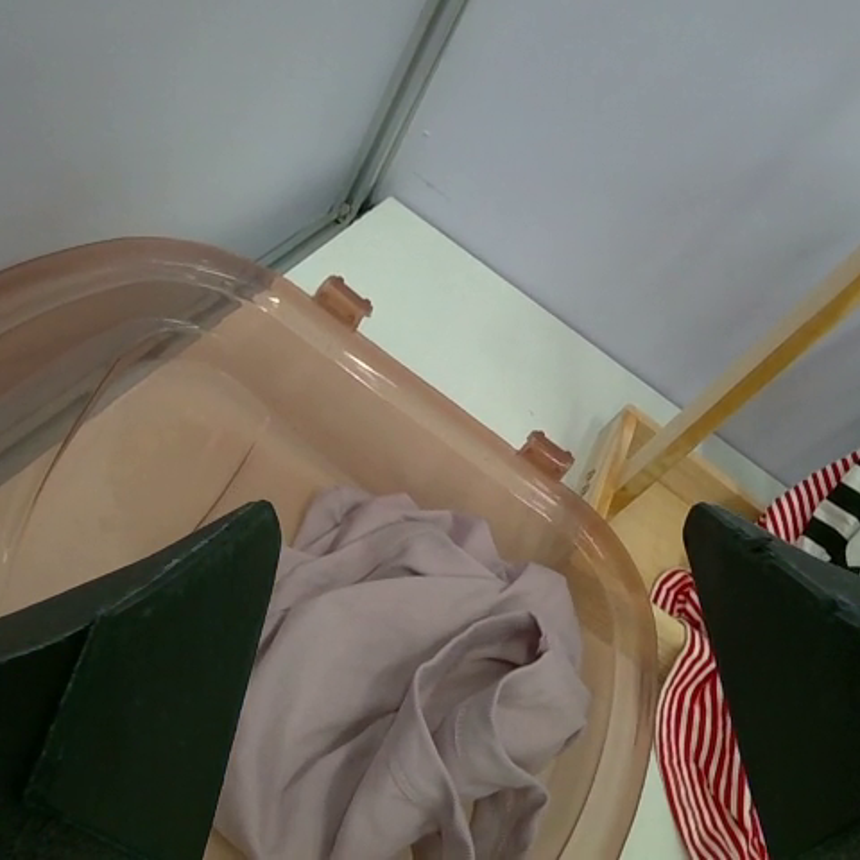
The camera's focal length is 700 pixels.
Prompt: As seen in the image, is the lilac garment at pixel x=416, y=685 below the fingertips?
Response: yes

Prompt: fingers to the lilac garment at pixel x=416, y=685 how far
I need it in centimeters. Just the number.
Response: 23.4

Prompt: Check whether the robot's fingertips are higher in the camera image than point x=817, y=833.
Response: yes

